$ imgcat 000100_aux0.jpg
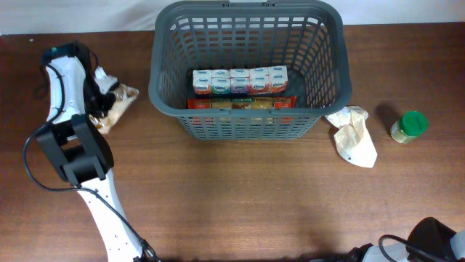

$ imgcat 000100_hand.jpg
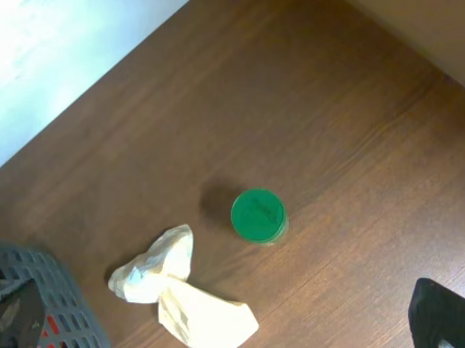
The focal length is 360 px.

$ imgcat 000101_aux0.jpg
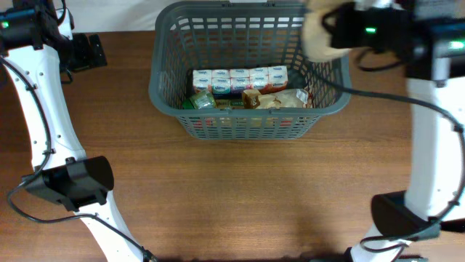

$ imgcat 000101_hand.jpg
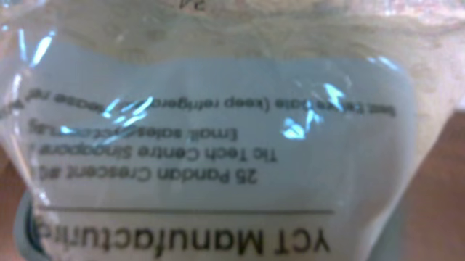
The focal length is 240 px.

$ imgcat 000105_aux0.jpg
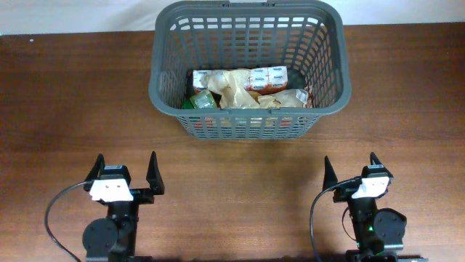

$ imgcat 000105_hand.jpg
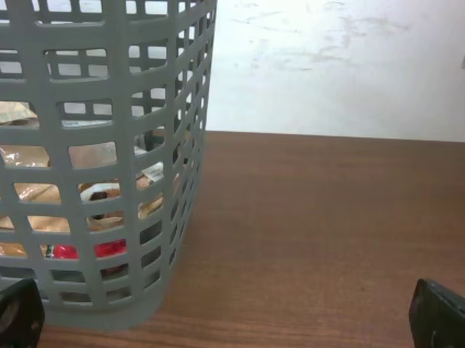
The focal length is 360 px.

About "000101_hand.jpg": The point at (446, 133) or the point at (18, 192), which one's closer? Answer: I'd say the point at (446, 133).
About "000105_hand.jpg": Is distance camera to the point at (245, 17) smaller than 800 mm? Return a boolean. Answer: True
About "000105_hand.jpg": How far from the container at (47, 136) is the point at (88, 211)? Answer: It's about 51 mm.
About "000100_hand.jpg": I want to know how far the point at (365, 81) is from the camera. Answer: About 538 mm.
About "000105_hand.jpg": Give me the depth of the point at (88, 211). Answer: Estimated at 202 mm.
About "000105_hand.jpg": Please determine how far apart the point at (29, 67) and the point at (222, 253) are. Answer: Close to 257 mm.
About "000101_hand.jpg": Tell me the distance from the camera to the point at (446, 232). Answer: Approximately 394 mm.
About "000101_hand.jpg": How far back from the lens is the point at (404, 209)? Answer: I'd say 425 mm.
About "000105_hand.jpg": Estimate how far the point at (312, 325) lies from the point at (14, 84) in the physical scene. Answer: Straight line: 265 mm.
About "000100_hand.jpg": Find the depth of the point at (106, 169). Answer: Somewhere near 593 mm.
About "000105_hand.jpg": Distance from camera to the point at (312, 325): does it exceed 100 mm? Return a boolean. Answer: True
